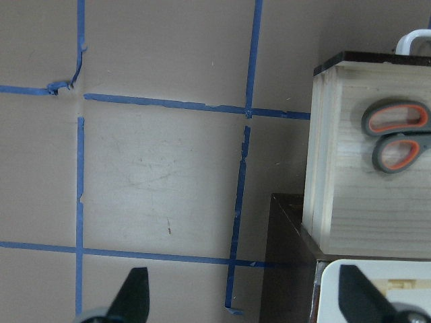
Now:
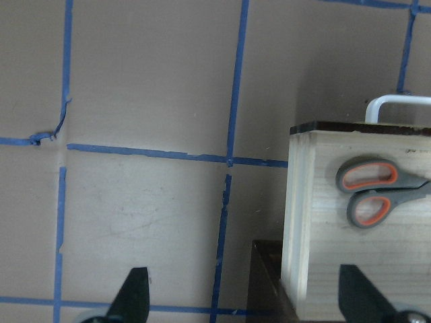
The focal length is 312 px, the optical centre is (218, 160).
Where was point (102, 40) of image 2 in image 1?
out of view
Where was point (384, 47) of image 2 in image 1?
out of view
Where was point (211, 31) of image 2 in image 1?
out of view
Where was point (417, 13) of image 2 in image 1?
out of view
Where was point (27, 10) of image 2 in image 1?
out of view
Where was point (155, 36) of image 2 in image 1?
out of view
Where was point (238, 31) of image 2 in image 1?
out of view
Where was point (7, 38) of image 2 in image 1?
out of view
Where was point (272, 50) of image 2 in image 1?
out of view
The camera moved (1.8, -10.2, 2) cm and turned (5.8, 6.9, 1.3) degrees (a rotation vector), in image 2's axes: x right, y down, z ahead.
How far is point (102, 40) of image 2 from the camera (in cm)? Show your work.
Match in image 1: out of view, so can't triangulate
Depth ≈ 40.2 cm
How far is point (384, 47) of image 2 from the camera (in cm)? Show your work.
Match in image 1: out of view, so can't triangulate
Depth ≈ 45.4 cm
